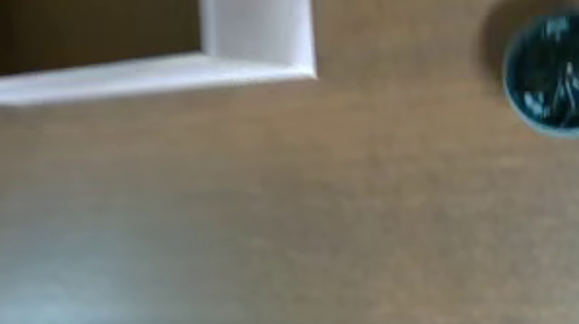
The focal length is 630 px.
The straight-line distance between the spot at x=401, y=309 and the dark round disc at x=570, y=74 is 138 mm.
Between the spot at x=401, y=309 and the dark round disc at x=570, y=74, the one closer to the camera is the dark round disc at x=570, y=74.
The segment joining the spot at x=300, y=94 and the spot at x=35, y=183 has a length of 176 mm.
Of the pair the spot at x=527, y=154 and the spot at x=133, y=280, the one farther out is the spot at x=133, y=280.
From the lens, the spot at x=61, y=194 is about 383 mm away.
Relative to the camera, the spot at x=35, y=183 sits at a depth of 389 mm.
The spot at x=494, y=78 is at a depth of 284 mm.
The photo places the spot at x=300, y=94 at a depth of 321 mm.
